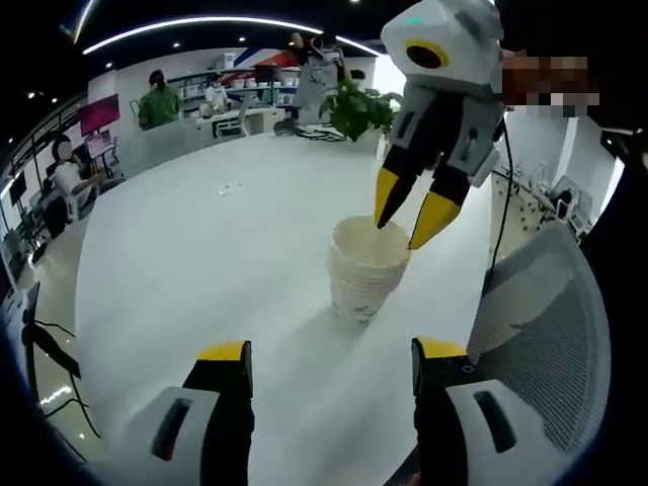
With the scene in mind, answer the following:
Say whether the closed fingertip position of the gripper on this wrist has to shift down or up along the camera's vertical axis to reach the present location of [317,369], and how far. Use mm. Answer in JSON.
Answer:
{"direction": "down", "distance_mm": 81}

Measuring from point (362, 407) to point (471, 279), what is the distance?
27.5 cm

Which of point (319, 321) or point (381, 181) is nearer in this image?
point (381, 181)

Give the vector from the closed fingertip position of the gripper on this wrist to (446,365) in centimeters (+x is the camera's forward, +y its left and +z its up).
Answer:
(-5.2, -5.3, -0.2)

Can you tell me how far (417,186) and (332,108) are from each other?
1.602 feet

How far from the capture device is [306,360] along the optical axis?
0.21 meters

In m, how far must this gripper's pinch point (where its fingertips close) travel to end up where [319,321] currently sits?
0.13

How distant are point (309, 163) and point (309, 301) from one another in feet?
1.72

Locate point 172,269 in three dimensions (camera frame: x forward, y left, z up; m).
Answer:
(0.283, 0.260, -0.041)

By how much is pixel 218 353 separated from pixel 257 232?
305mm

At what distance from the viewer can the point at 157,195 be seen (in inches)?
18.83

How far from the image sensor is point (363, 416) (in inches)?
6.35

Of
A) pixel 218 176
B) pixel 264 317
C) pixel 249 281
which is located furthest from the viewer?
pixel 218 176

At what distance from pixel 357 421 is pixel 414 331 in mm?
132

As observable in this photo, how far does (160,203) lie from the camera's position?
17.55 inches

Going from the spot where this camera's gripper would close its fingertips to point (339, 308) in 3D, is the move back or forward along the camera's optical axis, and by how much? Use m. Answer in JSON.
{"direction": "forward", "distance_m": 0.113}

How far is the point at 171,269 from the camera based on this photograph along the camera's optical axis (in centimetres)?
28.3

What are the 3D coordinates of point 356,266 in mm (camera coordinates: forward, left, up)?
(183, -23, -19)

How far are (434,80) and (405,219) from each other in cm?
34.5

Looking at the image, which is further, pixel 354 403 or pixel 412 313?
pixel 412 313

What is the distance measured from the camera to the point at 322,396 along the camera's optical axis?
0.18 meters

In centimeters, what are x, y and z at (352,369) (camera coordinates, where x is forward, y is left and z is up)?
(20.3, -2.4, -13.4)

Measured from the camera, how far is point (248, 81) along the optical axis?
9.828ft

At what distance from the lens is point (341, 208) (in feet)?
1.49

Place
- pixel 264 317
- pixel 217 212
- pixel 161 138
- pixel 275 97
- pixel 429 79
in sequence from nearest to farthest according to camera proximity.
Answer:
pixel 429 79 < pixel 264 317 < pixel 217 212 < pixel 161 138 < pixel 275 97

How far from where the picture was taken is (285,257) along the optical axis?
32.6 centimetres
